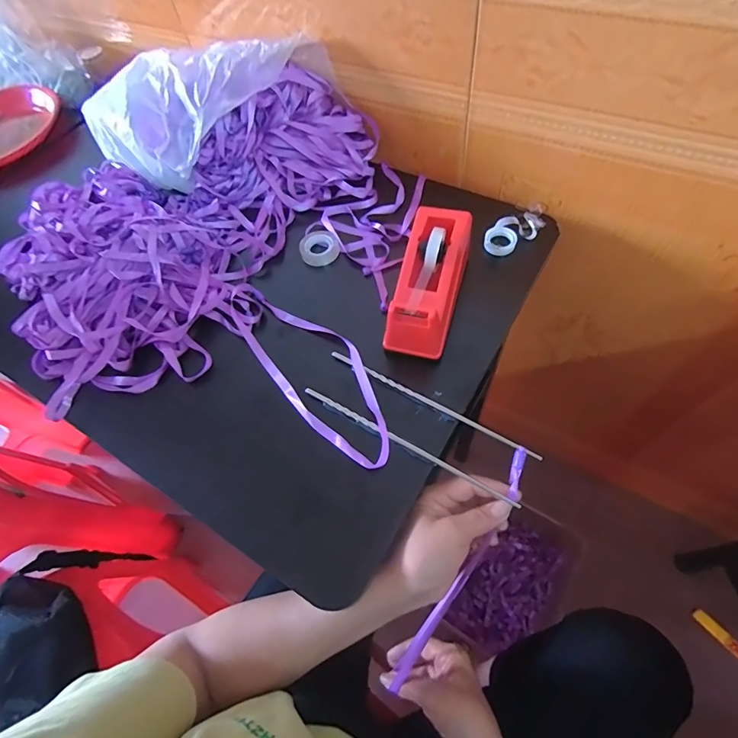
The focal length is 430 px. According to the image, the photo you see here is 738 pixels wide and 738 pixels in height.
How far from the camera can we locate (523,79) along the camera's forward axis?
1.502ft

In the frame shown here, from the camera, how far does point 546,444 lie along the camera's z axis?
960mm

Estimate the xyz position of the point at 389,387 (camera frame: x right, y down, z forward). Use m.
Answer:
(0.020, 0.019, 0.430)

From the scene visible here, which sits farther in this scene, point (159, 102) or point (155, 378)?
point (159, 102)

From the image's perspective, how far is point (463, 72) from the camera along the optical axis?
0.486 metres

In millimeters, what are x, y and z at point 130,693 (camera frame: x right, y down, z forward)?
(-159, 216, 285)

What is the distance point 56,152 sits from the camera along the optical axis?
74.5 centimetres

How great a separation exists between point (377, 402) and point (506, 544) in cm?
69.6

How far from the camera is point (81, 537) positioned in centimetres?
87.3

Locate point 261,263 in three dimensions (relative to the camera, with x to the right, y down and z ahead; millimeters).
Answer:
(-133, -131, 530)

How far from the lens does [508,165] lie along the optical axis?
1.795 ft

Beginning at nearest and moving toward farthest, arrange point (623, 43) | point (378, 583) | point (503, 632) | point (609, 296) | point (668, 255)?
point (378, 583)
point (623, 43)
point (668, 255)
point (609, 296)
point (503, 632)

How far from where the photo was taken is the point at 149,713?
0.280m

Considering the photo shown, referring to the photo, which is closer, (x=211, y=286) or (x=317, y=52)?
(x=211, y=286)

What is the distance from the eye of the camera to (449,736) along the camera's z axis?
39.1 cm

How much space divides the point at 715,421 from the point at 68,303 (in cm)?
98.4

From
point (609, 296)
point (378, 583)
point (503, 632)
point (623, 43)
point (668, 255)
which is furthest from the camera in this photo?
point (503, 632)

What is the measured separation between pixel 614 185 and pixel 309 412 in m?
0.435

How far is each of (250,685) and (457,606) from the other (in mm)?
660

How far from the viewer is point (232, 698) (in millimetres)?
337

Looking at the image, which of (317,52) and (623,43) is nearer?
(623,43)

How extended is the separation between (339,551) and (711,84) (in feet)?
1.748

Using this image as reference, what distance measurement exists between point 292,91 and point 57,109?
52.7 cm
